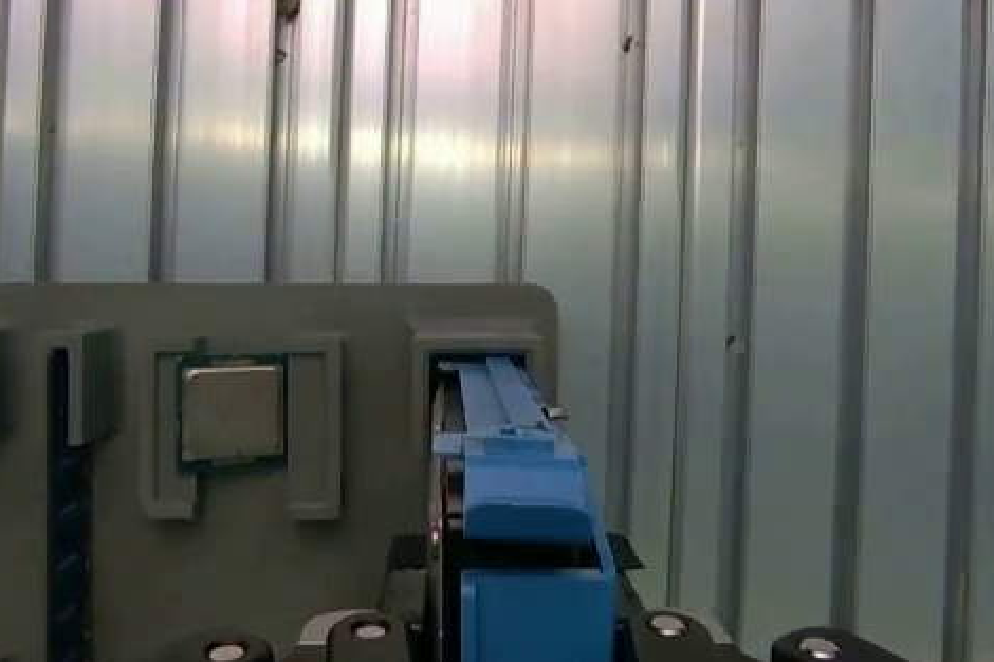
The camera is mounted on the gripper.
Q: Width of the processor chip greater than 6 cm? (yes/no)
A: No
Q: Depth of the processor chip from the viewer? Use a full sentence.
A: As far as I can tell, the processor chip is 27.1 cm from the camera.
